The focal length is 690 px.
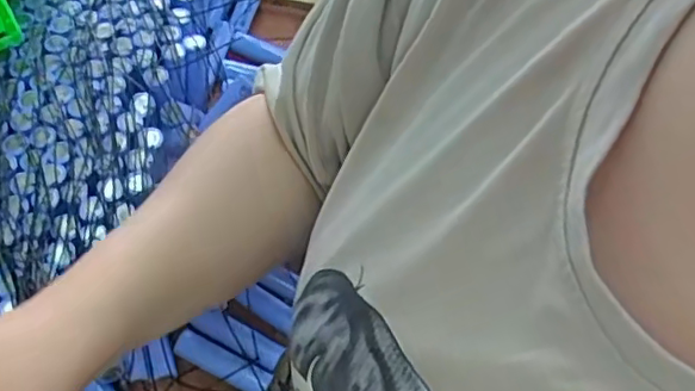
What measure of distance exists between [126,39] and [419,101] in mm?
295

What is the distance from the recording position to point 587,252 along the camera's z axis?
8.08 inches

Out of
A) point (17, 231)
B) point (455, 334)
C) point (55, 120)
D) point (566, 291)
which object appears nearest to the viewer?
point (566, 291)

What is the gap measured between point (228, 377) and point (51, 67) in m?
0.25

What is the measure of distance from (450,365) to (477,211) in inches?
2.18

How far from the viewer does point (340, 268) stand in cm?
30.8

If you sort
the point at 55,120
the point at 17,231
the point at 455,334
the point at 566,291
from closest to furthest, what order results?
the point at 566,291 → the point at 455,334 → the point at 17,231 → the point at 55,120

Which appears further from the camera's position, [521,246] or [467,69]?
[467,69]

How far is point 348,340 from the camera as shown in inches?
11.61

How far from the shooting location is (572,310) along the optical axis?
0.703ft

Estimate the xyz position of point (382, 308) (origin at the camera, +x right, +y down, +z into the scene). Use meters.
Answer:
(0.013, 0.045, 0.280)

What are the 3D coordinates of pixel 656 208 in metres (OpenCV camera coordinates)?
(0.081, 0.003, 0.197)

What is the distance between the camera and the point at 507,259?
23.4 centimetres

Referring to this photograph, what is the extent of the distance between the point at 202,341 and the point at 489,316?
252 millimetres

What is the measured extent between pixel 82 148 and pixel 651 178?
350 millimetres

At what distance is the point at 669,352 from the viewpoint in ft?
0.63

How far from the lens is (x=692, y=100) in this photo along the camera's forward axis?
0.20 meters

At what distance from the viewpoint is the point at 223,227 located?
14.21 inches

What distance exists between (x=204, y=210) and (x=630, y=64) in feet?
0.72

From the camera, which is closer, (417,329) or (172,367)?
(417,329)

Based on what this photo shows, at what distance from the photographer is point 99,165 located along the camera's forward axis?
0.43 m

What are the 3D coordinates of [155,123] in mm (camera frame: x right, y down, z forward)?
(-133, -50, 462)

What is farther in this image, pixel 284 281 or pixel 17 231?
pixel 284 281
